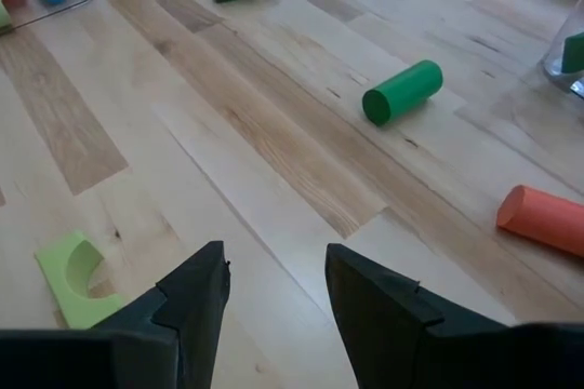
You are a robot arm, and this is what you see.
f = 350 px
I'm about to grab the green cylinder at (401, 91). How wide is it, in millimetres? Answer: Roughly 31 millimetres.
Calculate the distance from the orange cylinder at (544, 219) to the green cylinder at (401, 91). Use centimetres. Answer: Roughly 12.7 centimetres.
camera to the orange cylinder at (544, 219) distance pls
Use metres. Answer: Roughly 0.208 metres.
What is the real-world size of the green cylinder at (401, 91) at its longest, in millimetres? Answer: Roughly 68 millimetres.
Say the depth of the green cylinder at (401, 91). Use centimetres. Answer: Roughly 26.8 centimetres.
